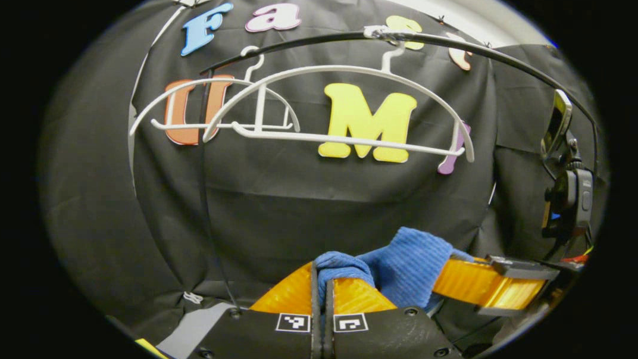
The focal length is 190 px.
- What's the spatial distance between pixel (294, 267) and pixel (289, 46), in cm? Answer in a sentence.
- Taking depth into account, pixel (294, 267) and pixel (289, 46) are 83.8 centimeters apart.
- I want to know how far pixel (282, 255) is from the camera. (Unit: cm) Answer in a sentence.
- Pixel (282, 255) lies at roughly 70.8 centimeters from the camera.
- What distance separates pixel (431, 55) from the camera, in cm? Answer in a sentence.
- The camera is separated from pixel (431, 55) by 51.2 centimeters.
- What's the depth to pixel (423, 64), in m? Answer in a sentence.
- The camera sees pixel (423, 64) at a depth of 0.540 meters.
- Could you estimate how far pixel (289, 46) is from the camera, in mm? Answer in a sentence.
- Along the camera's viewing axis, pixel (289, 46) is 217 millimeters out.
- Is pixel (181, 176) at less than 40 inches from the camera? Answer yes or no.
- yes
